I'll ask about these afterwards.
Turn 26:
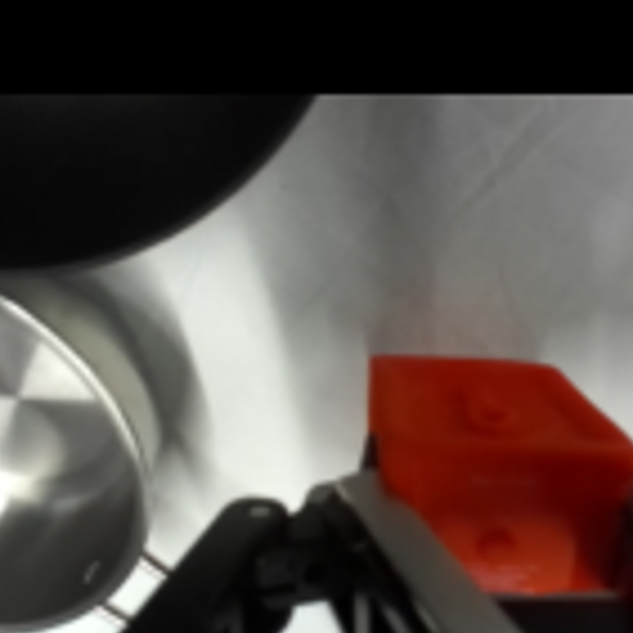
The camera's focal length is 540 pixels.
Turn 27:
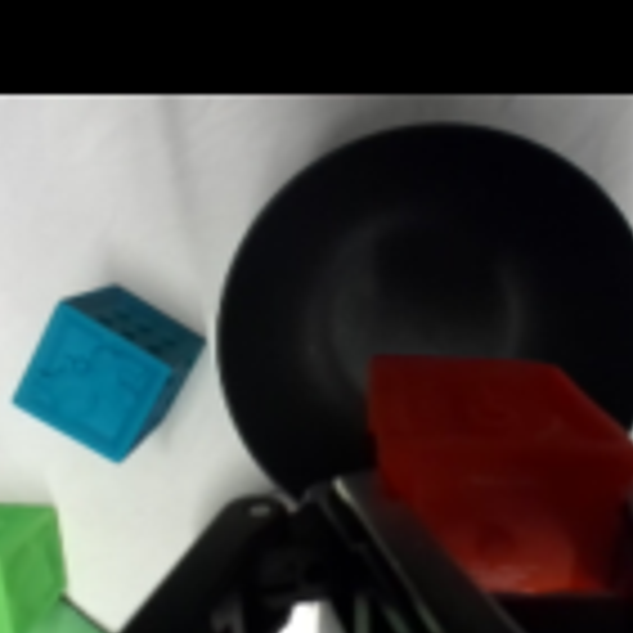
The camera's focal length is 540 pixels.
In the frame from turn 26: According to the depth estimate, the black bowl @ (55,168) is 152 mm from the camera.
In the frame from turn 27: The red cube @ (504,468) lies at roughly 101 mm from the camera.
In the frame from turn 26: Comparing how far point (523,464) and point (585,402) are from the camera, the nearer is point (523,464).
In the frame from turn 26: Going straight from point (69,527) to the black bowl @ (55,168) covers 133 mm.
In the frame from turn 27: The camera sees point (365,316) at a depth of 274 mm.
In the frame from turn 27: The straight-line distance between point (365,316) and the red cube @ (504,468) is 176 mm.
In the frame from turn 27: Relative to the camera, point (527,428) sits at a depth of 109 mm.
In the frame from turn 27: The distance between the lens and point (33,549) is 293 mm.
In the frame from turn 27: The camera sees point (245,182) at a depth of 276 mm.
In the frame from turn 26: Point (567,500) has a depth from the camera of 101 mm.
